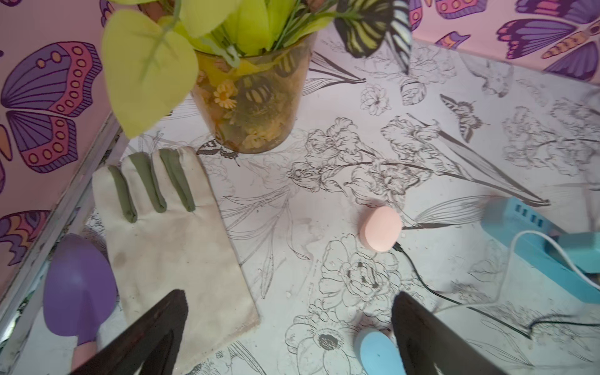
To list the purple trowel ahead of the beige glove when naming things across the image from one edge to the other, which edge, left or right, do you begin at? left
If a hook dragged the beige glove horizontally until it lined up with the picture's centre, would it move right or left? right
If you had to point to where the purple trowel isn't, would you point left or right of centre? right
